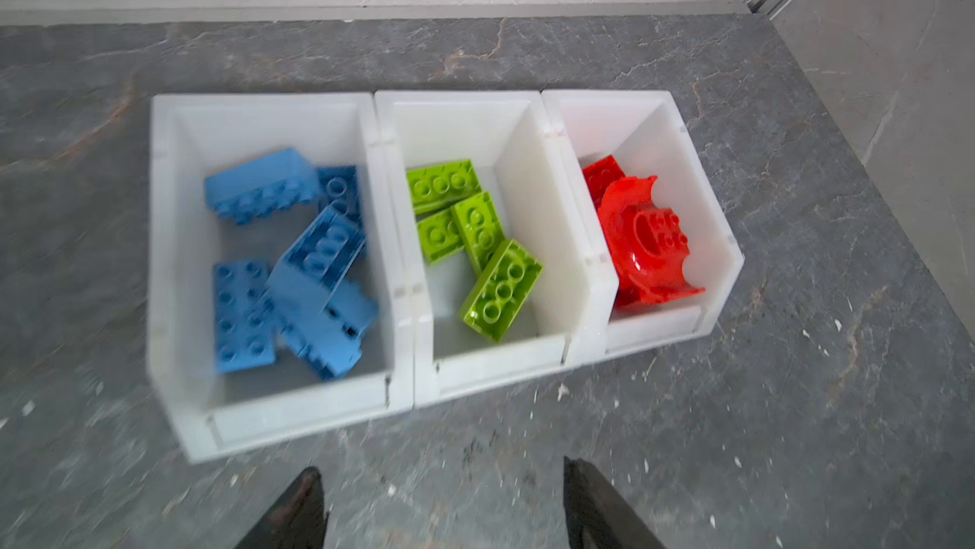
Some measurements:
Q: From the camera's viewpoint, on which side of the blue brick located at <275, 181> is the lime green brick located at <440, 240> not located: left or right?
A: left
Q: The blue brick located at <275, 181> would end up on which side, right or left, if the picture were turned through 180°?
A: right
